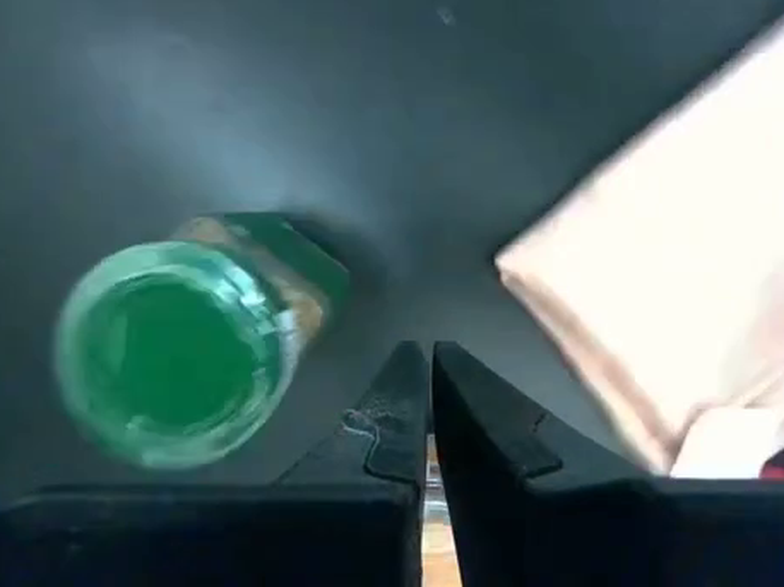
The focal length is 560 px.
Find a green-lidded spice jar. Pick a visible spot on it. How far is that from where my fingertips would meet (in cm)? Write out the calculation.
Where the fingertips would meet: pixel (439, 372), depth ≈ 10.9 cm
Green-lidded spice jar: pixel (175, 365), depth ≈ 10.8 cm
Forward = object depth - fingertip depth = 10.8 - 10.9 = -0.1 cm
Right of the fingertips ≈ -5.1 cm
Down from the fingertips ≈ -0.1 cm
Distance = sqrt(forward^2 + right^2 + down^2) = sqrt((-0.1)^2 + (-5.1)^2 + (-0.1)^2) = 5.1 cm
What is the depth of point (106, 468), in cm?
23.5
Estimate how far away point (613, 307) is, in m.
0.203
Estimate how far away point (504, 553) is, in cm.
6.4
